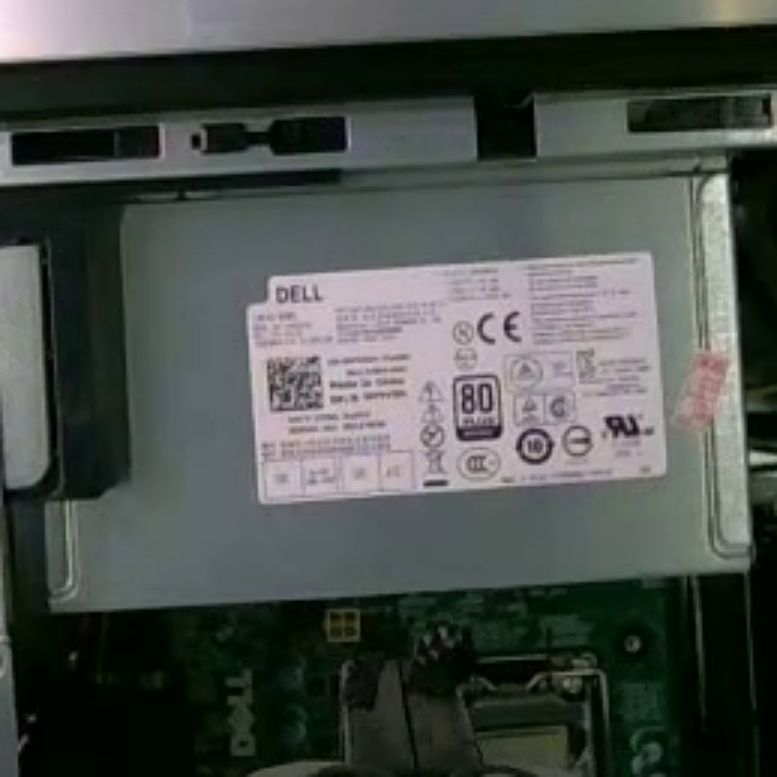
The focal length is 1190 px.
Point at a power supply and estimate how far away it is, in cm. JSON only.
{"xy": [391, 406], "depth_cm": 22.3}
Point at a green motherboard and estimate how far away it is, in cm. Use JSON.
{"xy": [271, 694], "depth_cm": 36.0}
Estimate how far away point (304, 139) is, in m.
0.214
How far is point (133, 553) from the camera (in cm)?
22.1
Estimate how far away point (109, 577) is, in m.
0.221
